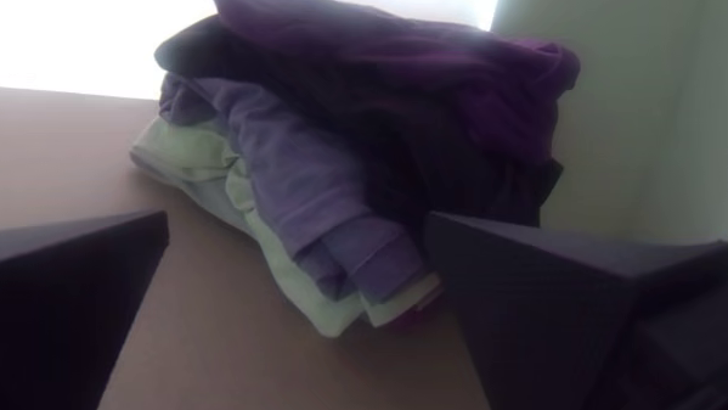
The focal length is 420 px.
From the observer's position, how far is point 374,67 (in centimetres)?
23.8

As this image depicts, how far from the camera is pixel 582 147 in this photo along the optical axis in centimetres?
99.4

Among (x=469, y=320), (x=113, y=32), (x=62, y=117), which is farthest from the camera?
(x=113, y=32)

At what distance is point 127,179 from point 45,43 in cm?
41.6

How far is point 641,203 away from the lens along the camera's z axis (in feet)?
4.047

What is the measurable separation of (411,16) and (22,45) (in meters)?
0.695

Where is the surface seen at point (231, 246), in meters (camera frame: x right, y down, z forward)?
(-0.097, 0.033, 0.301)

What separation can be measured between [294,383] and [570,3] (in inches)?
35.10

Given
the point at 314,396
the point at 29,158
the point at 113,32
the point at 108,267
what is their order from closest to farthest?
the point at 108,267, the point at 314,396, the point at 29,158, the point at 113,32

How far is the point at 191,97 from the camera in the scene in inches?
11.27

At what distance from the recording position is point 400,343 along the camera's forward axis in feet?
0.863

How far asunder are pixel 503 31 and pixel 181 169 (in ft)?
2.332

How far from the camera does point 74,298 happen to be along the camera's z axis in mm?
61

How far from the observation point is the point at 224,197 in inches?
11.90

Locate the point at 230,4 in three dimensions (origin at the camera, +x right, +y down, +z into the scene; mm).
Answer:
(-84, -127, 234)

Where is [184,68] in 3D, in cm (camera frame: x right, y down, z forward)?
(-13.1, -9.7, 27.3)

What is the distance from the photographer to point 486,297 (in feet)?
0.283

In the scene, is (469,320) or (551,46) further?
(551,46)

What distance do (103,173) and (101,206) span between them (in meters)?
0.053

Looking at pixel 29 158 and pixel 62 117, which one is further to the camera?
pixel 62 117

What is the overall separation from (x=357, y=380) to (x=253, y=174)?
0.137 m

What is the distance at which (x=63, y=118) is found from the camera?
0.380 meters

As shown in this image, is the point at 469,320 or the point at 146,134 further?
the point at 146,134
